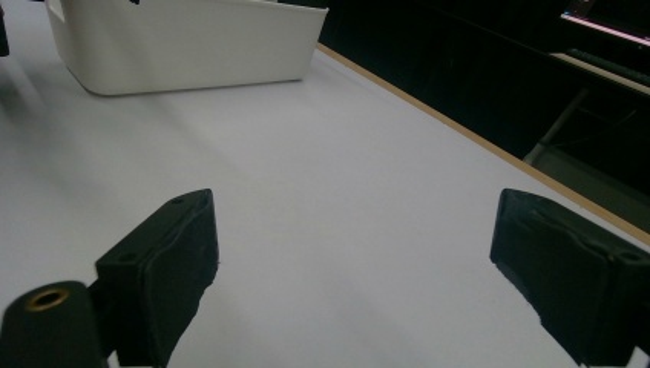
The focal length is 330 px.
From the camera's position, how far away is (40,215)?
18.3cm

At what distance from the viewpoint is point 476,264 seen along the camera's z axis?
0.849 feet

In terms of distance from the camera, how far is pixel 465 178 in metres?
0.370

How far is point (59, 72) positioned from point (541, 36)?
1.774 meters

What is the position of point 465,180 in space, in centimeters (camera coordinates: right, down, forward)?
(15.6, -0.4, 36.8)

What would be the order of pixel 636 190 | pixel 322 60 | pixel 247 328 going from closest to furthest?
1. pixel 247 328
2. pixel 322 60
3. pixel 636 190

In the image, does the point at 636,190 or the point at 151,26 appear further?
the point at 636,190

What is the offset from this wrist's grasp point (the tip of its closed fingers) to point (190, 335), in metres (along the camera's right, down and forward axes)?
(-0.072, 0.065, 0.045)

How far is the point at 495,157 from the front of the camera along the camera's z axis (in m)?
0.446

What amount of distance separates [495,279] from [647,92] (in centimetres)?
104.4

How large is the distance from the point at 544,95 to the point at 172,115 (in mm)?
1758

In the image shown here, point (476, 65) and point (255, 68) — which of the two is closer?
point (255, 68)

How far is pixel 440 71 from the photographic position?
1500 mm

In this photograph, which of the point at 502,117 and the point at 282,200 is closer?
the point at 282,200

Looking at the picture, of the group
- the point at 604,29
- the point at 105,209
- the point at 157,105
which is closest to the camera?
the point at 105,209

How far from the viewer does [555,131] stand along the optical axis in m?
1.486

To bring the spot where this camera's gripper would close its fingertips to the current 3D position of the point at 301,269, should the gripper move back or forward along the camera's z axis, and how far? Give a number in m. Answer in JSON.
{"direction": "forward", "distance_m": 0.095}

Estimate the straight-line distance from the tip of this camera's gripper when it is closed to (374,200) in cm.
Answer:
18.0

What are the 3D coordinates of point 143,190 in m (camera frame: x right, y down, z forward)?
(-0.120, 0.005, 0.220)

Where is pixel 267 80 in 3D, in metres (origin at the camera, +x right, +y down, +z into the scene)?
(-0.070, -0.127, 0.410)

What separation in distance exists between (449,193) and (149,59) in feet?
1.011

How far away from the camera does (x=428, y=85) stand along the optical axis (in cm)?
155.0

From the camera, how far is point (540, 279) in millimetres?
79

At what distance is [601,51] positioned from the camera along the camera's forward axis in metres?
1.348

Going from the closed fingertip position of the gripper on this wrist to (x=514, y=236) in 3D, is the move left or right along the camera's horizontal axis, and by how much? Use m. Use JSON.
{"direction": "right", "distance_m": 0.041}

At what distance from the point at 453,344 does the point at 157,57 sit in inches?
12.72

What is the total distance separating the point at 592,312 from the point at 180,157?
25.7 cm
